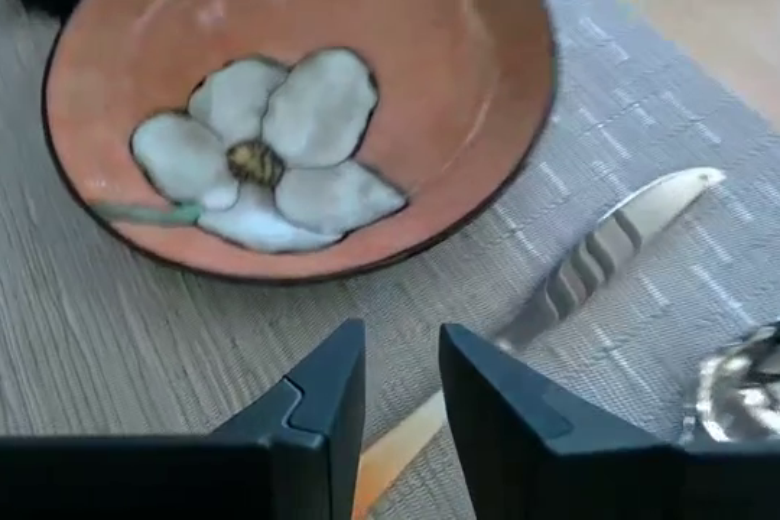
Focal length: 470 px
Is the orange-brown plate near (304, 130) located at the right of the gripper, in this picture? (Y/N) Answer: N
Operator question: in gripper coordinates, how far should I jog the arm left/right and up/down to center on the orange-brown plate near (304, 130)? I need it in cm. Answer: 3.5 left, 3.8 up
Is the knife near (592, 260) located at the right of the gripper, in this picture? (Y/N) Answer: Y
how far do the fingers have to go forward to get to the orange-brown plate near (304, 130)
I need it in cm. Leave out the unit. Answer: 11.1
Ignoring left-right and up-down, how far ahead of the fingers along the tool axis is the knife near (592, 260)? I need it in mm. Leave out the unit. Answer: 75
